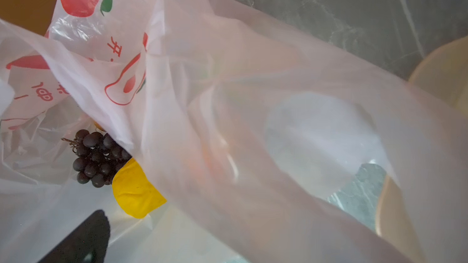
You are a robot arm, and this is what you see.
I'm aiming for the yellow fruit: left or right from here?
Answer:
Left
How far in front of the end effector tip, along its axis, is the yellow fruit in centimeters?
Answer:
11.5 cm
